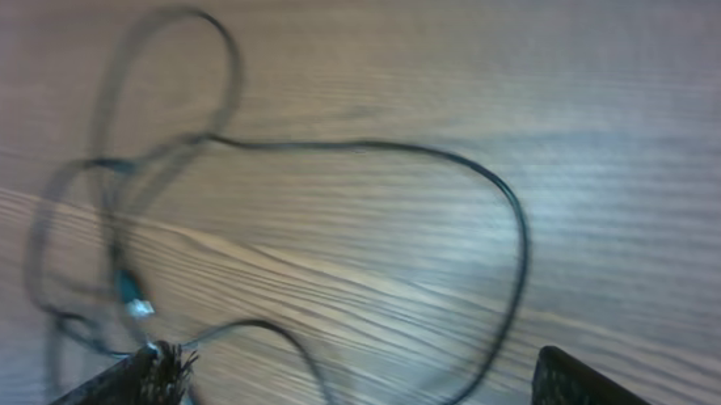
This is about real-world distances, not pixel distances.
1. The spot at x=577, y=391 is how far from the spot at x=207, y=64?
393 millimeters
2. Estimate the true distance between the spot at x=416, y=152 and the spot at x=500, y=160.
58 millimeters
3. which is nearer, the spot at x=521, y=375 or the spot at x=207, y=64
The spot at x=521, y=375
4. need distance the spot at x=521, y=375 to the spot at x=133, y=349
327 millimeters
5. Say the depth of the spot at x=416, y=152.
308 millimeters
